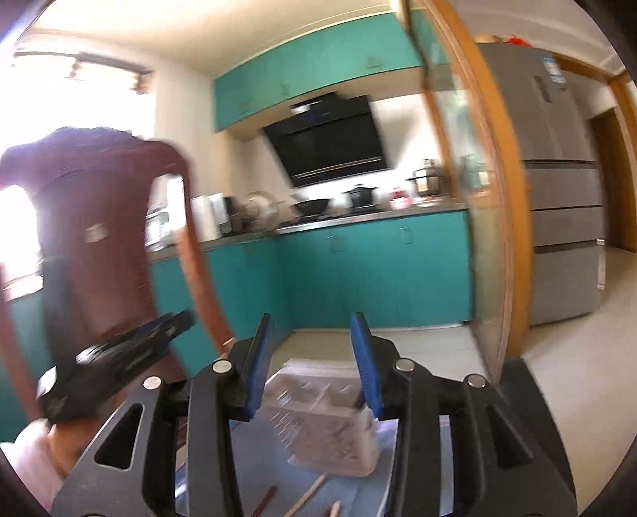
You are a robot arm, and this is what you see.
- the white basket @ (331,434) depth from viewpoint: 10 in
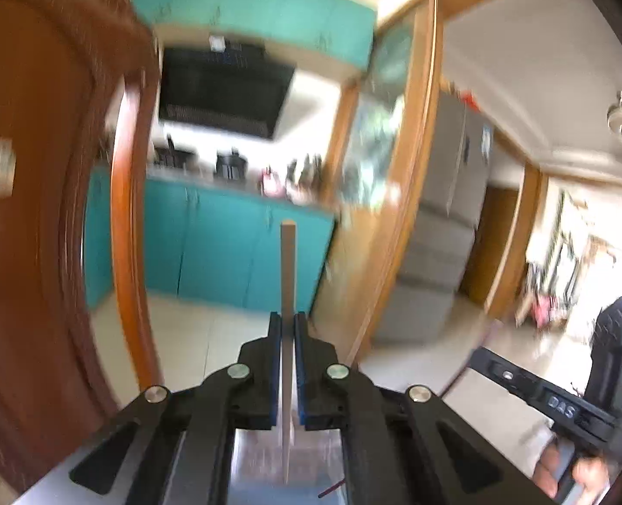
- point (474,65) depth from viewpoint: 73 in
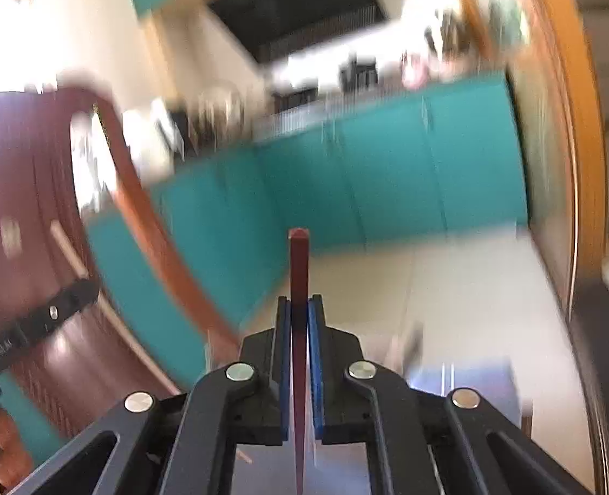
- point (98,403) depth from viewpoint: 11 in
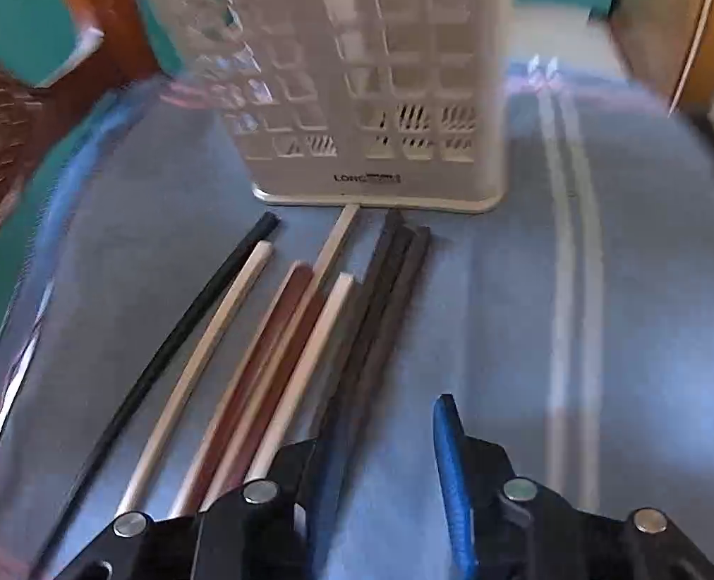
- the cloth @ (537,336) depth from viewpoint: 6 in
